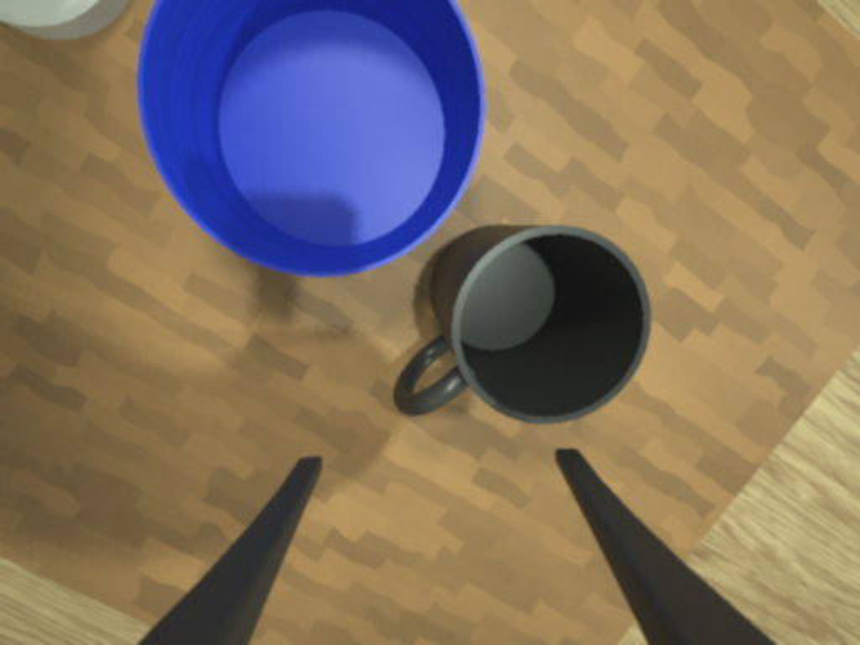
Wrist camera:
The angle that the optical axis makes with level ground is 78 deg.
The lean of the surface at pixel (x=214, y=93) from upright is 11 deg.
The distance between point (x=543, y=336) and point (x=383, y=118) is 14.8 centimetres.
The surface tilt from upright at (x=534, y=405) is 0 deg.
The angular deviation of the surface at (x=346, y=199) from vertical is 90 deg.
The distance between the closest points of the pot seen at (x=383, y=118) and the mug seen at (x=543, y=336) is 1.6 centimetres.
